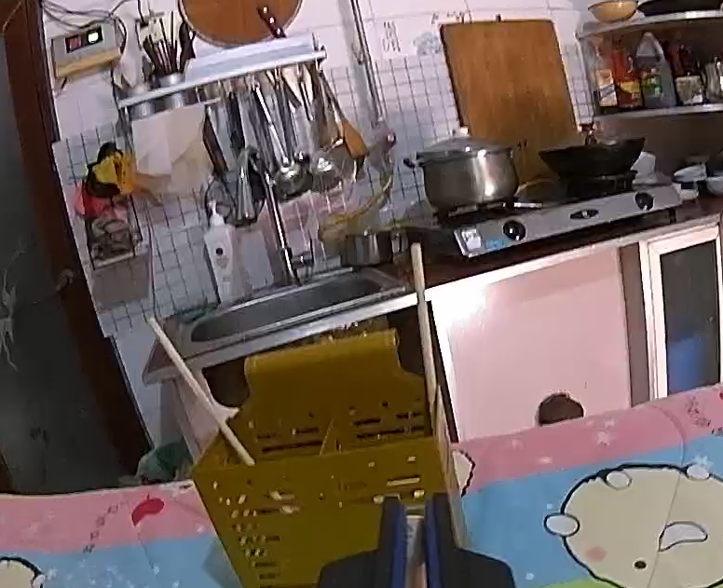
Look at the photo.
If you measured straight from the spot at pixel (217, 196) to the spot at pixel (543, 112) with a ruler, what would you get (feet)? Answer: 3.6 feet
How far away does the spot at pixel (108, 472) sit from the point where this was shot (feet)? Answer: 5.5 feet
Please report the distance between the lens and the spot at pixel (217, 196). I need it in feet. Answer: 5.2 feet
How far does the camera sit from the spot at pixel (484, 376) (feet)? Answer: 4.4 feet
